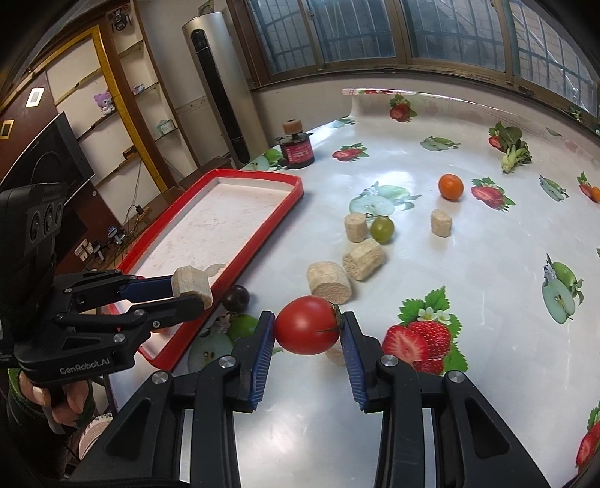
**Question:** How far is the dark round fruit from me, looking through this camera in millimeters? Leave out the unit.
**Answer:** 212

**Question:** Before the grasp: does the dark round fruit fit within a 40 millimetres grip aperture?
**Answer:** yep

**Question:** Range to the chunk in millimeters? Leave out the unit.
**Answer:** 154

